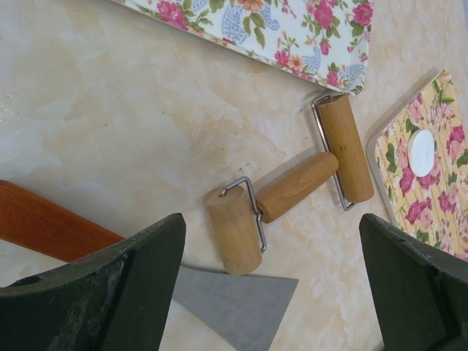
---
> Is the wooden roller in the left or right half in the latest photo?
right
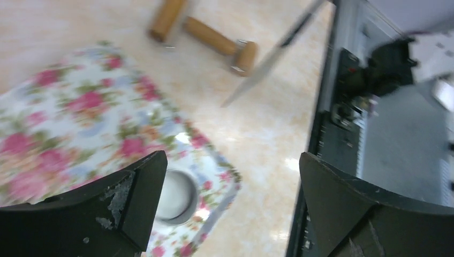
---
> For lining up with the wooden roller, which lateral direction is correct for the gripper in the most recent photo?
left
